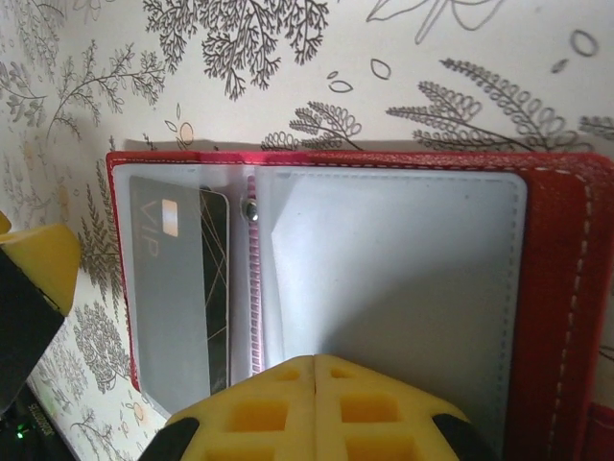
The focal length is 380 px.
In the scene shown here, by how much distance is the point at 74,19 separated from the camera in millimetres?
163

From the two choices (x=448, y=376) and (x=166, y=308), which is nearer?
(x=448, y=376)

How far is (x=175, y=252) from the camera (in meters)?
0.13

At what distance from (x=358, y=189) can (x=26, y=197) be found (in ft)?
0.86

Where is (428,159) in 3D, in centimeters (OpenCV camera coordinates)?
(2.3, -1.4, 7.2)

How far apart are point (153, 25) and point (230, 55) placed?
43 millimetres

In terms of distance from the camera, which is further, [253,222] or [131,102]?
[131,102]

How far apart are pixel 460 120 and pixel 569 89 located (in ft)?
0.06

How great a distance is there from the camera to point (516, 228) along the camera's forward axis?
0.06 meters

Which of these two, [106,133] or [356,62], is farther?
[106,133]

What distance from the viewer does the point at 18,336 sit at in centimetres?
13.1

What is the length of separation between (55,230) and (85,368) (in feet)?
0.38

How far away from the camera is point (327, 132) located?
3.48 inches

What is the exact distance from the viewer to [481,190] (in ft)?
0.22

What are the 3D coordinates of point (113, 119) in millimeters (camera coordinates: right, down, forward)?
(-81, -46, 154)

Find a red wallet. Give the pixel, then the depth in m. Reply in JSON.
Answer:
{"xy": [561, 289], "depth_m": 0.062}

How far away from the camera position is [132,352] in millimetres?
166

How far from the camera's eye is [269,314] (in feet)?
0.35
